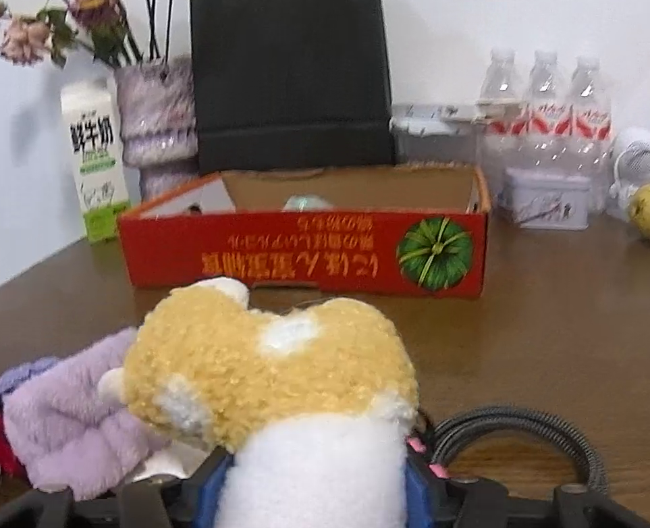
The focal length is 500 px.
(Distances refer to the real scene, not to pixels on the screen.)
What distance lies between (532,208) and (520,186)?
3.0cm

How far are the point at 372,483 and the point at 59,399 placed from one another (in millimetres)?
137

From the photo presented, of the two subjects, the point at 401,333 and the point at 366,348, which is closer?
the point at 366,348

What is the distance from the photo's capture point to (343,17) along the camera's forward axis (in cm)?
55.0

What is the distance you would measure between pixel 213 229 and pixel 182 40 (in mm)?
455

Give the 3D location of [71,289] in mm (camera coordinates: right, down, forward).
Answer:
(-265, 20, 480)

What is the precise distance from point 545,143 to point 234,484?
63.4cm

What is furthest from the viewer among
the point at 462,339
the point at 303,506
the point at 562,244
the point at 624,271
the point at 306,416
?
the point at 562,244

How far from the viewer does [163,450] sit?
0.651 ft

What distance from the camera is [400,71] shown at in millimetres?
672

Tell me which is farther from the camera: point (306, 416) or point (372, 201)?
point (372, 201)

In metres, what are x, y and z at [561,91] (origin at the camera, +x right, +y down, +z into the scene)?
(0.325, -0.250, 0.616)

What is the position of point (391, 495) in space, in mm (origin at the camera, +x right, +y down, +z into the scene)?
(16, 53, 106)

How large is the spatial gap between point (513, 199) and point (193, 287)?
495 mm

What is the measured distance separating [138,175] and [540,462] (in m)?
0.69

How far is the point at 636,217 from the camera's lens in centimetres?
51.4

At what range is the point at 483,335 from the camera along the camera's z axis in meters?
0.32

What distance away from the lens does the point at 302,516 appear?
0.317 ft

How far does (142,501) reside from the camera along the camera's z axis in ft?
0.27

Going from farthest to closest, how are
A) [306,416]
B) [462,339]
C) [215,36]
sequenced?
1. [215,36]
2. [462,339]
3. [306,416]

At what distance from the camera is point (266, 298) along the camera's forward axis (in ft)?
1.35

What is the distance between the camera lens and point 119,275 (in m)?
0.50

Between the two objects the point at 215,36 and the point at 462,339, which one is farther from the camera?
the point at 215,36
